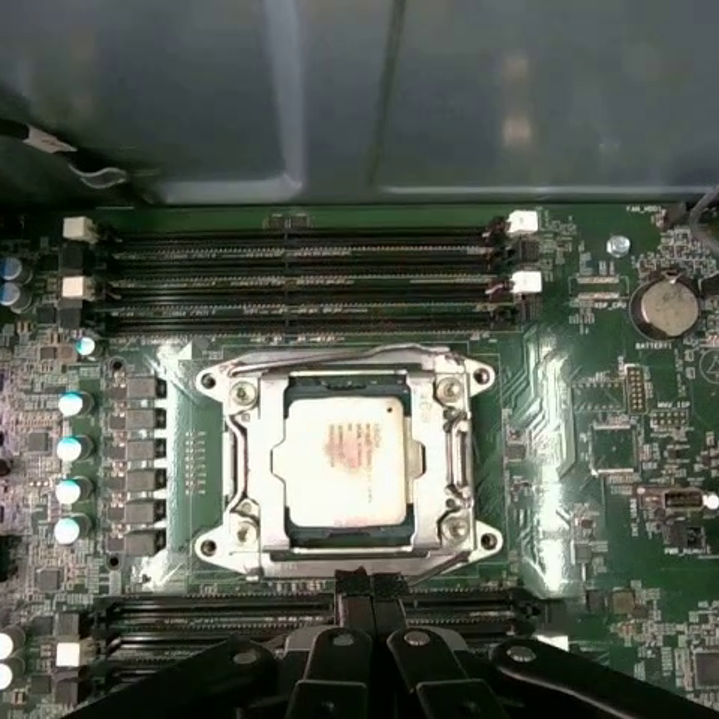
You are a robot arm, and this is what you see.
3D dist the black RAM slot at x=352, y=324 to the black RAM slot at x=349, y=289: 12 millimeters
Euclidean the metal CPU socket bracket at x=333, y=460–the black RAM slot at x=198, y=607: 65 millimeters
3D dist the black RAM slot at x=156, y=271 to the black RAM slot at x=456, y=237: 105 millimeters
